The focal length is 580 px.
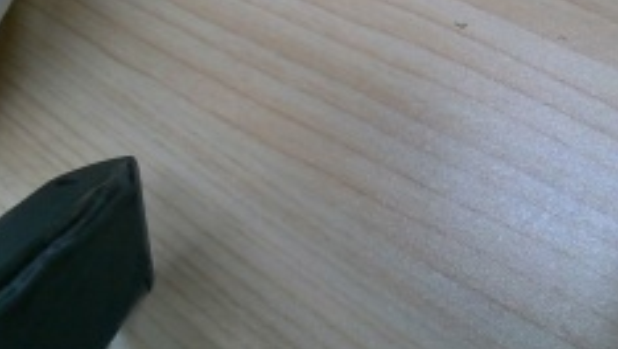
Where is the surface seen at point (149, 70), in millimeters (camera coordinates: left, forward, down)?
(32, 118, -21)

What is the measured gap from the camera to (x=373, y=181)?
10.4cm

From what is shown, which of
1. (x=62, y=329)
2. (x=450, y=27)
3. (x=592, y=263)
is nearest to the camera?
(x=62, y=329)

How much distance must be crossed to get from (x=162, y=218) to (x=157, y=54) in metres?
0.035

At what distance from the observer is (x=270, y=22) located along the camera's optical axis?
120 millimetres

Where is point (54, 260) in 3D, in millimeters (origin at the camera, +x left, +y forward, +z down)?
(26, 64, 9)

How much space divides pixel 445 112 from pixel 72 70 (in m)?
0.075

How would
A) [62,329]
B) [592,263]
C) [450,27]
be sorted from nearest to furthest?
[62,329], [592,263], [450,27]

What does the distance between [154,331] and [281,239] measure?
2.5 cm

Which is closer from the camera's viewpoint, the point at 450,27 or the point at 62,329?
the point at 62,329

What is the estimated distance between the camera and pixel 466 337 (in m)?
0.093

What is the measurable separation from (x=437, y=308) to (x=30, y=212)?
6.1 centimetres

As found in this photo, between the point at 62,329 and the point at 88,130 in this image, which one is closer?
the point at 62,329

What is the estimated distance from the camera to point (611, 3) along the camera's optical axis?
0.113 m

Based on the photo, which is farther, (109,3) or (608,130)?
(109,3)

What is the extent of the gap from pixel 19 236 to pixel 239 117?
53mm

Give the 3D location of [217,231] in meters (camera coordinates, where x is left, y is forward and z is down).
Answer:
(0.016, 0.104, 0.010)

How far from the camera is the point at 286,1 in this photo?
12.1 cm

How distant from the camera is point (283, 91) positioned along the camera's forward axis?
113 millimetres

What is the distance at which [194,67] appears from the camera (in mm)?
117

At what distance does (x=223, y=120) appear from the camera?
112 mm

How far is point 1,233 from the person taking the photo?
0.217 feet

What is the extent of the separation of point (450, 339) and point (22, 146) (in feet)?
0.281
